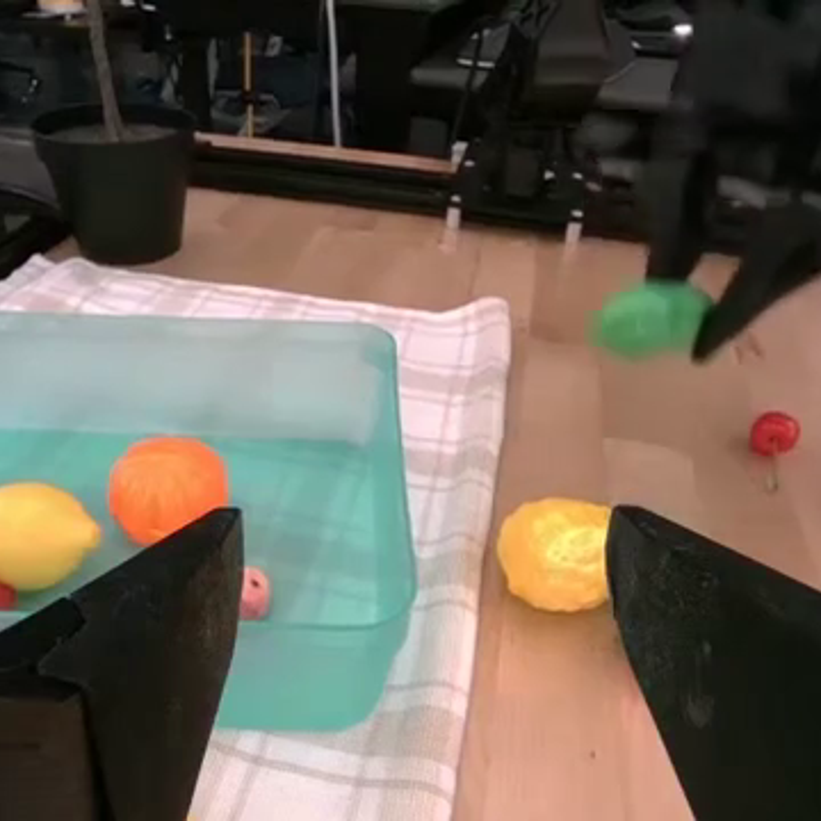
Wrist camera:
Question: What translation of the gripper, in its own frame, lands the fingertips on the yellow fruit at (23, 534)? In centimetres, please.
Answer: The gripper should go 13.7 centimetres to the left, 8.3 centimetres down and 15.3 centimetres forward.

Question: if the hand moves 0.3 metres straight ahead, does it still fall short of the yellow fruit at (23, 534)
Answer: Nope

